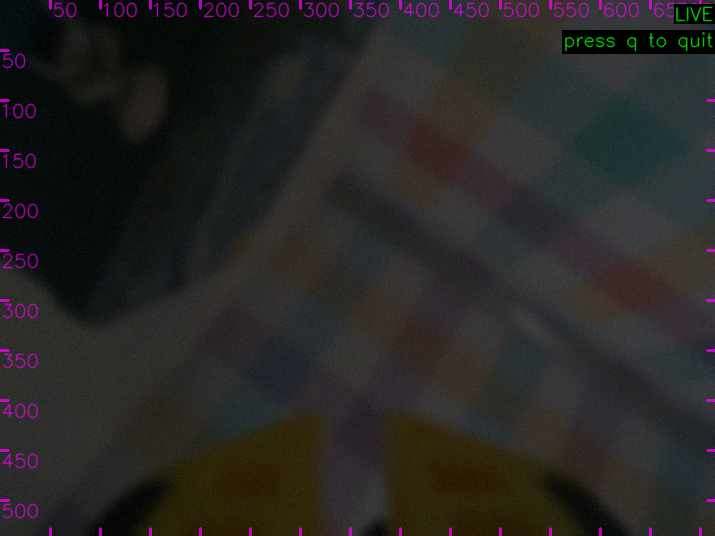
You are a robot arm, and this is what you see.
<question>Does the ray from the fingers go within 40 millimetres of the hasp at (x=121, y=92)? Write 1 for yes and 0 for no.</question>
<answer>0</answer>
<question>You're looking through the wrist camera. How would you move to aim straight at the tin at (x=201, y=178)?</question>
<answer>56 millimetres to the left / 31 millimetres up</answer>
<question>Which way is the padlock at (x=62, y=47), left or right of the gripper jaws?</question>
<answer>left</answer>
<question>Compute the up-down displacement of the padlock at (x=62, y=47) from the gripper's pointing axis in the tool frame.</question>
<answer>75 millimetres up</answer>
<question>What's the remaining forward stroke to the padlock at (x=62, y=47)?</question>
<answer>75 millimetres</answer>
